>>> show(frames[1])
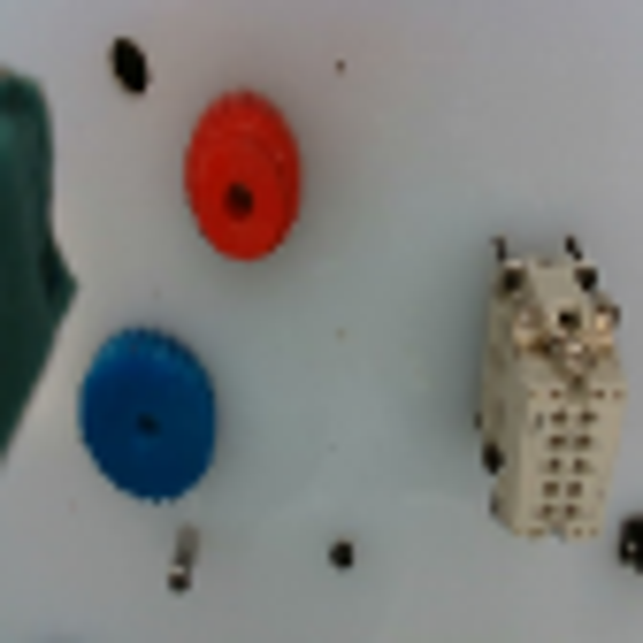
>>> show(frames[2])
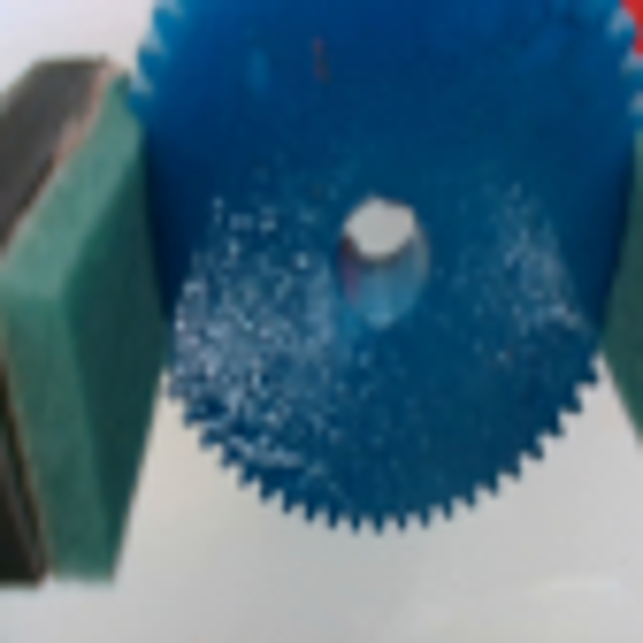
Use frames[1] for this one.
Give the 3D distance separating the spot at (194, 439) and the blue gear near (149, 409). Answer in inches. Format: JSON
{"answer_in": 1.2}
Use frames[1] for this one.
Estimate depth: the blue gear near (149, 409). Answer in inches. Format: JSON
{"answer_in": 12.1}
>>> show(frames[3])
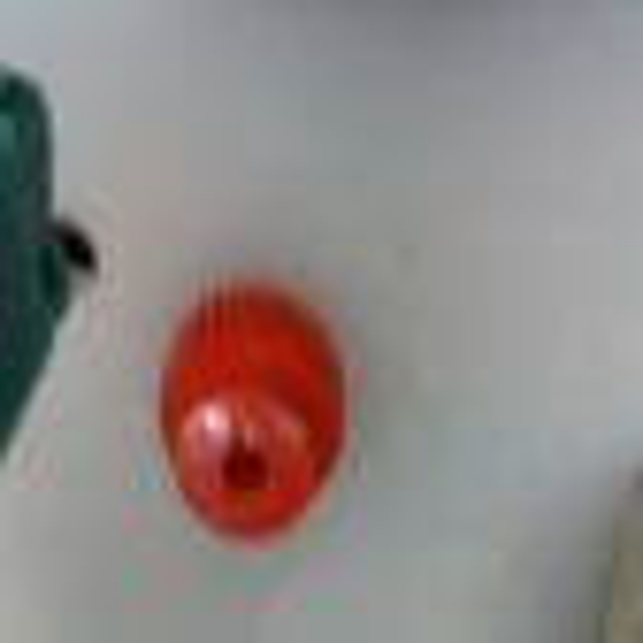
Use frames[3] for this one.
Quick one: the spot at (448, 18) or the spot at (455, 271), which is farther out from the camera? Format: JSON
{"answer": "spot at (455, 271)"}
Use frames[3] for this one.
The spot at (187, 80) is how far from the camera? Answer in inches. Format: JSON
{"answer_in": 10.7}
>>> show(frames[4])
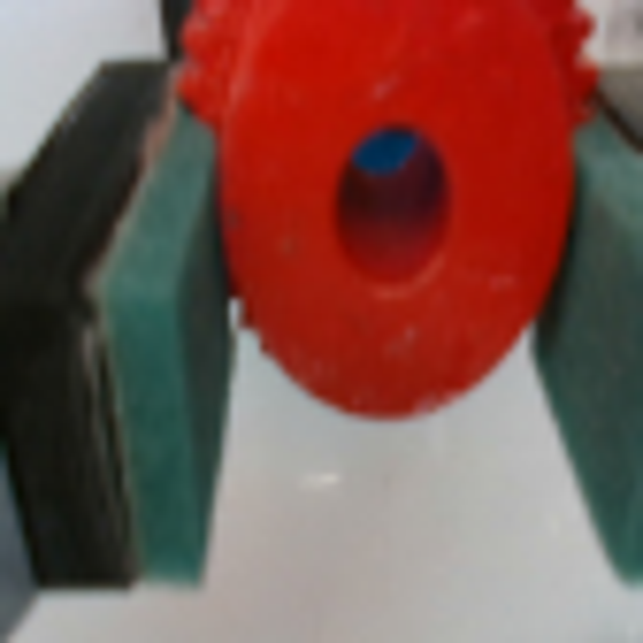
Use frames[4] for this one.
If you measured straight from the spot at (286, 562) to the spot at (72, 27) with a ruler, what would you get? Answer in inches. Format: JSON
{"answer_in": 13.6}
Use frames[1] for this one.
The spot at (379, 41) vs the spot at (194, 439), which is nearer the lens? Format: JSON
{"answer": "spot at (379, 41)"}
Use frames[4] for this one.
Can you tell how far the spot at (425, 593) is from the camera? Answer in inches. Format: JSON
{"answer_in": 13.6}
